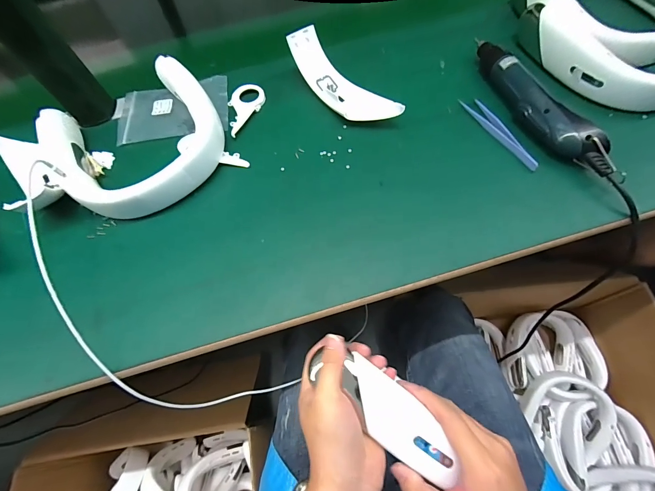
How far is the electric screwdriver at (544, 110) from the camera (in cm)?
37.7
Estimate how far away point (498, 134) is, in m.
0.38
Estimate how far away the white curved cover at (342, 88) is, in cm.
41.1
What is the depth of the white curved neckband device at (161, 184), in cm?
38.4
